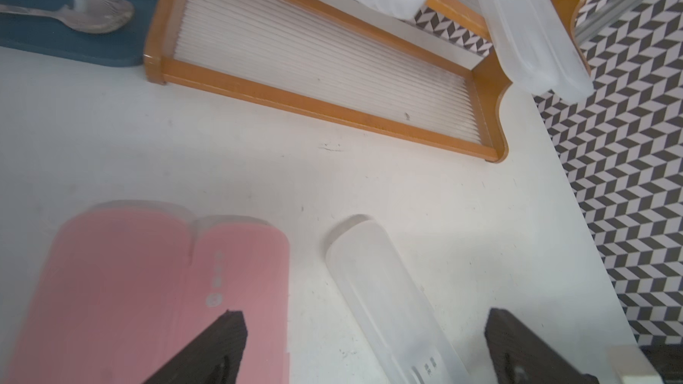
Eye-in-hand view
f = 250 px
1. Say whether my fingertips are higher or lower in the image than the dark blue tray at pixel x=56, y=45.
lower
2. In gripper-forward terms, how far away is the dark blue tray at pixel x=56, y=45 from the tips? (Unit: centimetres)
17.2
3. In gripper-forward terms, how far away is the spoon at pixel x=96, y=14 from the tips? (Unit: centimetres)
19.6
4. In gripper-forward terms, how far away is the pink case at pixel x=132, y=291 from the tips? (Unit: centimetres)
6.5
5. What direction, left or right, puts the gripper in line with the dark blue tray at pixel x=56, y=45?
left
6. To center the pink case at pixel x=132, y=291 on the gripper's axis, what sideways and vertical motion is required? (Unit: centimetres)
left 15.8, down 6.7
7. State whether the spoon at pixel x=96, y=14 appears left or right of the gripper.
left
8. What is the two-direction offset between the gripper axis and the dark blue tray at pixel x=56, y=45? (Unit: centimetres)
left 24.5, up 7.9
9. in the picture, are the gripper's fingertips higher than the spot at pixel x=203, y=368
yes
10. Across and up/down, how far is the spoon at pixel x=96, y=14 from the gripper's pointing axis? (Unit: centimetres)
left 22.3, up 10.1
